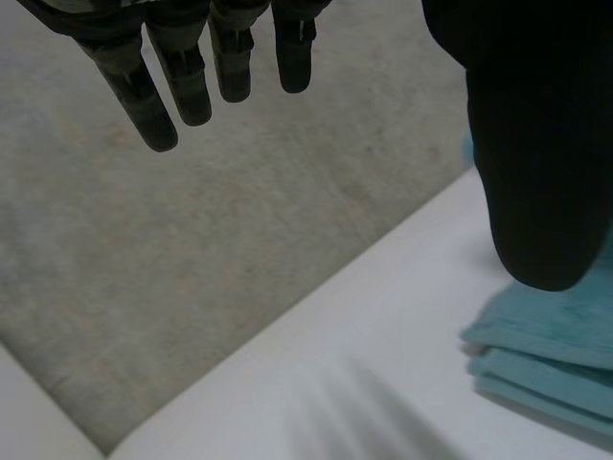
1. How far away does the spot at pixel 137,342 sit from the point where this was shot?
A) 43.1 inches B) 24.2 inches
B
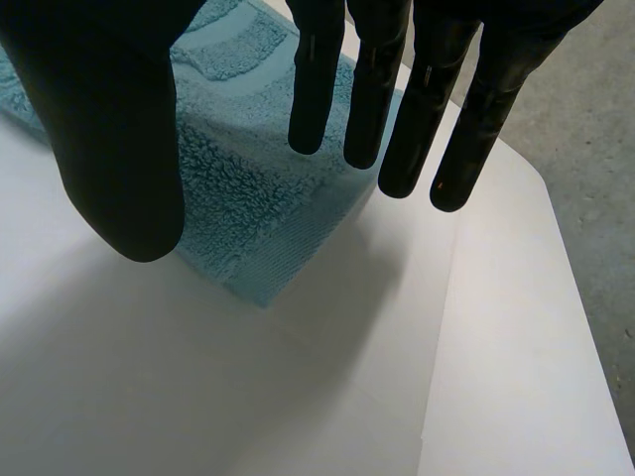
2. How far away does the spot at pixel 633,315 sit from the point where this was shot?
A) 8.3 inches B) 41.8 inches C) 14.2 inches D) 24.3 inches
D
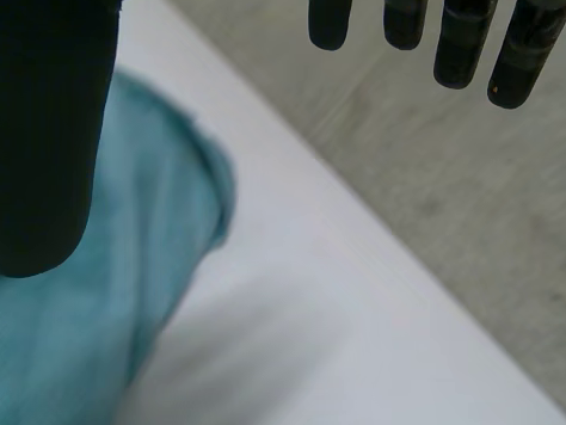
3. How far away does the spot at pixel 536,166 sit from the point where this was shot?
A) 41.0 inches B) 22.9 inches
B
